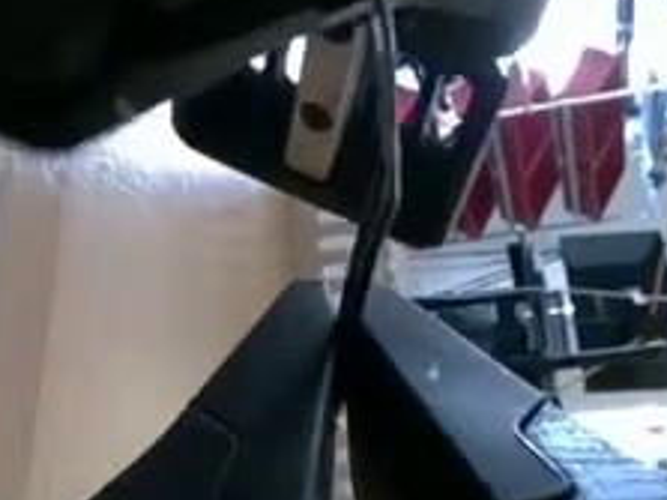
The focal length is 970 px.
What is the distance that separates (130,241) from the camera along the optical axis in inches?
10.92

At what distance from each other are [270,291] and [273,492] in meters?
0.360

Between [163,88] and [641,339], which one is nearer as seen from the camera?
[163,88]

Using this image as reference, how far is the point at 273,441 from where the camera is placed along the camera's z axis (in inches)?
2.70

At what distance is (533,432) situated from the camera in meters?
0.072

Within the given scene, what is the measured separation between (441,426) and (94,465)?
185 millimetres

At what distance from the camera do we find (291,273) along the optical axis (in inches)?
18.10

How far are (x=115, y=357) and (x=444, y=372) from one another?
19.1 cm

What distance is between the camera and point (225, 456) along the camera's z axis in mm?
66

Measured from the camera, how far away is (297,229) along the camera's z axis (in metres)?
0.476

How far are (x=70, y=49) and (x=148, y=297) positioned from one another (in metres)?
0.227

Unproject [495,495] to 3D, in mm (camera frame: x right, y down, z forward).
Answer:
(10, 15, 64)

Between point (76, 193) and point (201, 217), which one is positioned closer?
point (76, 193)

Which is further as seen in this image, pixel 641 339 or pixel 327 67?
pixel 641 339

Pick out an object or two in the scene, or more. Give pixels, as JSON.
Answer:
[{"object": "ziptie strip", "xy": [378, 196]}]

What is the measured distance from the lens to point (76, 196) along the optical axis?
9.73 inches

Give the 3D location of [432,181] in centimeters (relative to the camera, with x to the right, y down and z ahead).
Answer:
(1.7, -1.2, 17.3)

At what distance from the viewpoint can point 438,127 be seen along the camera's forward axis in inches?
6.63
